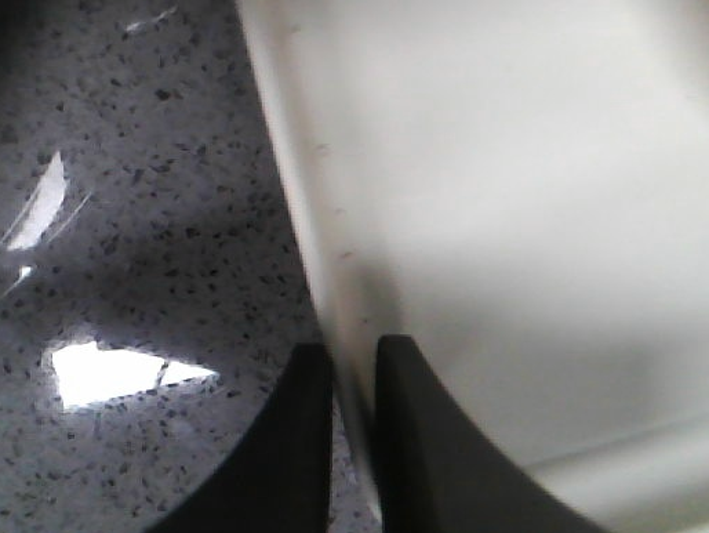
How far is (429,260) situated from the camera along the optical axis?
13.7 cm

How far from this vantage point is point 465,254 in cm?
13.8

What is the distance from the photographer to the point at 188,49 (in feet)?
0.507

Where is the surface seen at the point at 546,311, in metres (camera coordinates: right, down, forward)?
(0.039, 0.009, 0.140)

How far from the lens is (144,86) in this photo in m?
0.156

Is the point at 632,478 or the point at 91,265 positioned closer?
the point at 632,478

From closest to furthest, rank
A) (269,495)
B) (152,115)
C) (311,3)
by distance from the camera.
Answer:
(269,495) → (311,3) → (152,115)

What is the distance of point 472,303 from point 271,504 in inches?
2.94

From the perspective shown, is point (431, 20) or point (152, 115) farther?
point (152, 115)

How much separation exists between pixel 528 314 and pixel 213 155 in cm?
7.9

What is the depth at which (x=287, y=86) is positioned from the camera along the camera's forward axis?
13.6cm

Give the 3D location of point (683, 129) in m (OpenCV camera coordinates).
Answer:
(0.068, -0.028, 0.141)

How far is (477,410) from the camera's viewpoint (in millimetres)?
139

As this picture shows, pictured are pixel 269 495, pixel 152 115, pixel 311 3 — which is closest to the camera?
pixel 269 495

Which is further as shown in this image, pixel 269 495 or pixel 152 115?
pixel 152 115

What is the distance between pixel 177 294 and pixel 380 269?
2.16 inches

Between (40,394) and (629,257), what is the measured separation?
136 millimetres

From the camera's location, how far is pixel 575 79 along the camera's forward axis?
139 millimetres

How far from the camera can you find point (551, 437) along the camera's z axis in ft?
0.461

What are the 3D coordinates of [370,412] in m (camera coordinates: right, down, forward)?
(0.002, 0.023, 0.110)

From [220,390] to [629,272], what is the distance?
0.097 m

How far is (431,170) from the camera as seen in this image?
0.137 metres

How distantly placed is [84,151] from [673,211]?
0.427 ft
